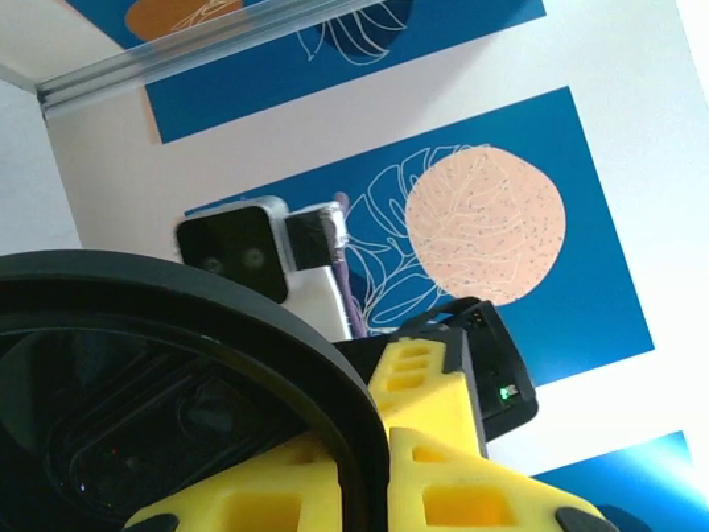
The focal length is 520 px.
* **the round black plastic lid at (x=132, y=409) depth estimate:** 8.4 cm
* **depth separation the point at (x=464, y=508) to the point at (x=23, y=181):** 57.1 cm
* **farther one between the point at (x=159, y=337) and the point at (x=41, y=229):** the point at (x=41, y=229)
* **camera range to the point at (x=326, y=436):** 7.7 cm
